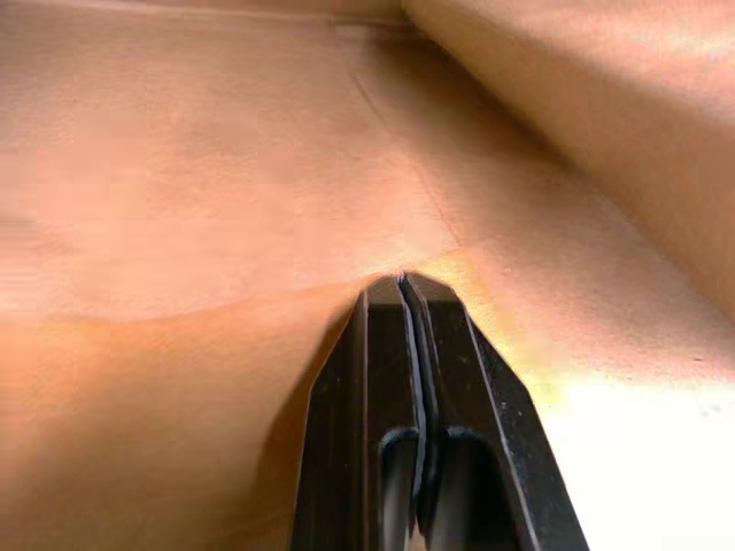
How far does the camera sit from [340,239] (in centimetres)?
11.1

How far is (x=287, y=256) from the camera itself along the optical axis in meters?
0.105

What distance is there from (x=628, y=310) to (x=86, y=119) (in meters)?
0.148

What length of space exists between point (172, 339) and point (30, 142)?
7.1 cm

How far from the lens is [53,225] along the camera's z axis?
100 millimetres

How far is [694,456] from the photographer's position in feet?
0.295

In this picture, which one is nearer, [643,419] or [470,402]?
[470,402]

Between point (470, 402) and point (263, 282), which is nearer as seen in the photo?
point (470, 402)

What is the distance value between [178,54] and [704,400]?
0.175 metres

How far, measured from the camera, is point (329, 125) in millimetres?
139

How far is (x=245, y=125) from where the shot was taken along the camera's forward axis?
0.133 metres

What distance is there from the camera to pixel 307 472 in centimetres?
5.7

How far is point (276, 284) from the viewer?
0.100 m

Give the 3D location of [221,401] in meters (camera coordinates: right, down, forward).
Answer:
(-0.025, 0.024, 0.082)

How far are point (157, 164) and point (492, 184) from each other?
9.1 cm

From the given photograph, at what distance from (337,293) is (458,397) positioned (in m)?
0.044

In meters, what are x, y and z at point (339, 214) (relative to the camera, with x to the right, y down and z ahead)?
(-0.005, -0.015, 0.116)

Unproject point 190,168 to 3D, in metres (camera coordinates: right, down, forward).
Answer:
(-0.044, -0.027, 0.118)

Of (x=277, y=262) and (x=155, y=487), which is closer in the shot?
(x=155, y=487)

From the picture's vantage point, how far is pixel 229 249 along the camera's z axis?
104 millimetres

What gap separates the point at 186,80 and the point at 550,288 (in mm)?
123
